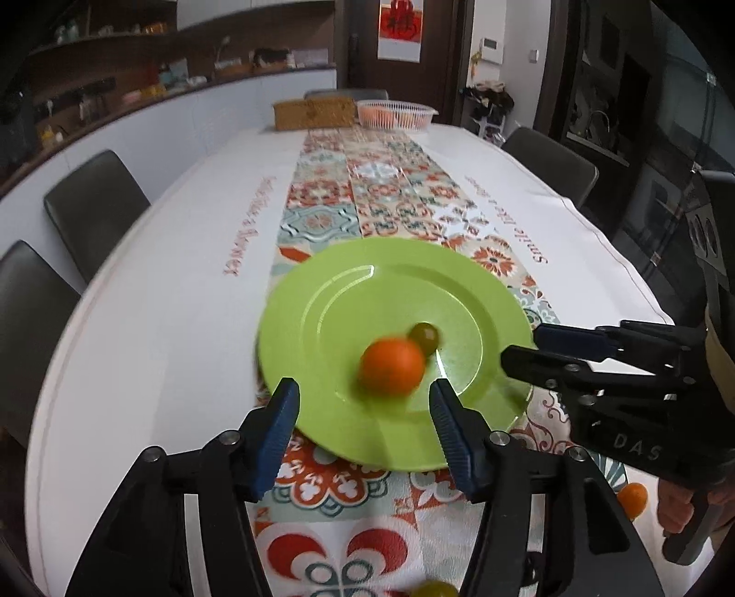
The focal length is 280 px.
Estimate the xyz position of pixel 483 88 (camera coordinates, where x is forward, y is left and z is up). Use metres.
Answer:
(1.383, -0.839, 1.568)

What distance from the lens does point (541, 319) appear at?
0.244 metres

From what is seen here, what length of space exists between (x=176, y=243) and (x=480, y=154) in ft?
2.381

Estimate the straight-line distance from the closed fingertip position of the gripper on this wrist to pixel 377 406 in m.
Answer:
0.058

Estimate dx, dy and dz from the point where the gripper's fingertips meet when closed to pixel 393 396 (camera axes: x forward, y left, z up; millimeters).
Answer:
(50, -20, -21)

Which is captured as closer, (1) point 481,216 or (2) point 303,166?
(1) point 481,216

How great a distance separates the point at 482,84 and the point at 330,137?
1657 mm

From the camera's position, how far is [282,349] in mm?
194

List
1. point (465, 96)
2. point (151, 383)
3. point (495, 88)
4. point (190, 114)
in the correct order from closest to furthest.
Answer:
1. point (151, 383)
2. point (190, 114)
3. point (495, 88)
4. point (465, 96)

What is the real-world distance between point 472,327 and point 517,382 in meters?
0.065

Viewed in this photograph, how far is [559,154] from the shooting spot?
51.0 cm

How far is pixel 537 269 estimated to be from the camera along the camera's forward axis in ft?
0.980

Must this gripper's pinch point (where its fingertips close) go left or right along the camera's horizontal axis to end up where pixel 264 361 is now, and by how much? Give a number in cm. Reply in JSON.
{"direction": "left", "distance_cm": 6.8}

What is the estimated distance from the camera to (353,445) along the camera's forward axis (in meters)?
0.151

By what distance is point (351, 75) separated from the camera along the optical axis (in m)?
1.565

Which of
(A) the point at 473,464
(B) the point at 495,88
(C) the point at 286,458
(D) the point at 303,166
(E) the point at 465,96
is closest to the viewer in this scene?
(A) the point at 473,464

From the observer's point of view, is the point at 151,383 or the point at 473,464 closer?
the point at 473,464

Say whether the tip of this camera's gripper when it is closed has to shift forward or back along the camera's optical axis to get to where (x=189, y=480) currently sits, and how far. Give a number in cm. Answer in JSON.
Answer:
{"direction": "back", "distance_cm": 7.0}

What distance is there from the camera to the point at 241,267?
0.282m

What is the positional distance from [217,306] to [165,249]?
0.169 metres

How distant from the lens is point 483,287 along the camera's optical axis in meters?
0.246

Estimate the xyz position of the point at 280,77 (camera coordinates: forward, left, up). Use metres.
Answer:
(1.201, 0.502, 1.405)

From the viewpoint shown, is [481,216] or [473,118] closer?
[481,216]

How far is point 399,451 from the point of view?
0.492 feet

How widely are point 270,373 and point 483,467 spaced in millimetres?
146

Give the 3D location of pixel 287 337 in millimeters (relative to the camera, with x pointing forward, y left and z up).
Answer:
(203, 56, -19)

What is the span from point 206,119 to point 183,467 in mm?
1990
